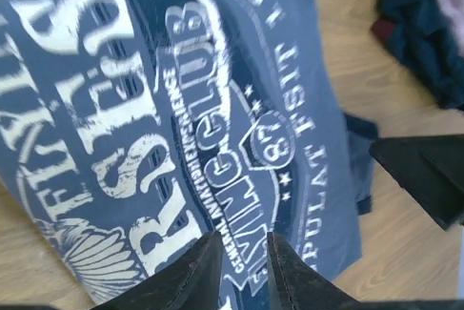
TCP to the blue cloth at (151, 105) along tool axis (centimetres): 6.6
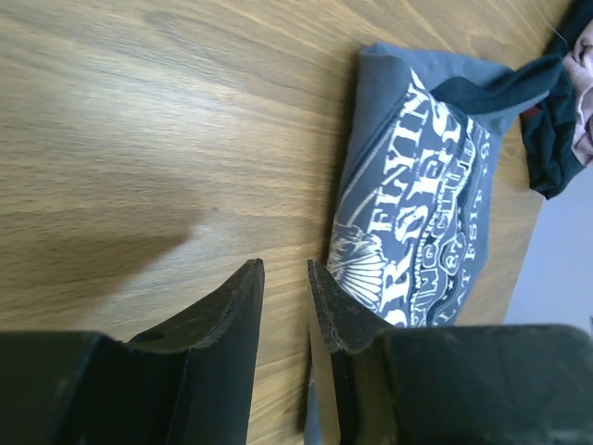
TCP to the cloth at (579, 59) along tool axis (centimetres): 29.9
